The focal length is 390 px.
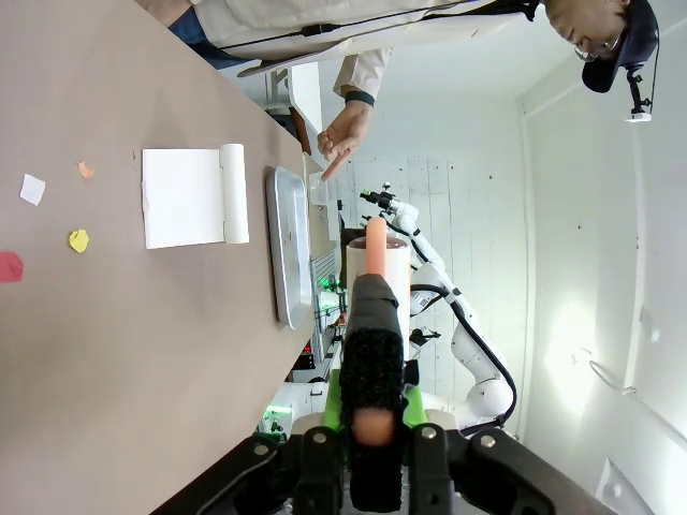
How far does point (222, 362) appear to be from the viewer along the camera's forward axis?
52.4 centimetres

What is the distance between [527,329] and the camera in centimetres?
375.6

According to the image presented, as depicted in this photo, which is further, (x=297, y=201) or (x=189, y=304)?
(x=297, y=201)

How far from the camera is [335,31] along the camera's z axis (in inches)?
23.06

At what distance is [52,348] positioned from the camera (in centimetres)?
22.0

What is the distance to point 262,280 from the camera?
0.729m

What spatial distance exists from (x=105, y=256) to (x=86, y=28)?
0.205m

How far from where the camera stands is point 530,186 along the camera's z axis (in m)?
3.555

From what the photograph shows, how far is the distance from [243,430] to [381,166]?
11.829 feet

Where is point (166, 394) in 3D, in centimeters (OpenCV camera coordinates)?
(-18.8, 14.0, 37.1)

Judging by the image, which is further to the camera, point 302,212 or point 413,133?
point 413,133

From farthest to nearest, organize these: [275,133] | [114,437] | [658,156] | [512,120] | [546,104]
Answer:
[512,120] → [546,104] → [658,156] → [275,133] → [114,437]

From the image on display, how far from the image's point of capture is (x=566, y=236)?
2.908 metres

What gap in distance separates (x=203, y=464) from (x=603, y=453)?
2944 mm

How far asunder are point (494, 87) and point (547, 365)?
2.728m

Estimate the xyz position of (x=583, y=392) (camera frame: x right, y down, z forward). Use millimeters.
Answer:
(1922, 1031, 2587)

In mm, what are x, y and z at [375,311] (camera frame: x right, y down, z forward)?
(10, 15, 123)

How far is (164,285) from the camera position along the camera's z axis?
15.37 inches

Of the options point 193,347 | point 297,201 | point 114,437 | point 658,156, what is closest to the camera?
point 114,437

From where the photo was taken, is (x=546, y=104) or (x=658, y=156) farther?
(x=546, y=104)

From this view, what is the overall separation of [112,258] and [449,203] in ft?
12.411

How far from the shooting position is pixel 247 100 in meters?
0.680

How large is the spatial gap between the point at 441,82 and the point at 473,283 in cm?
203.9
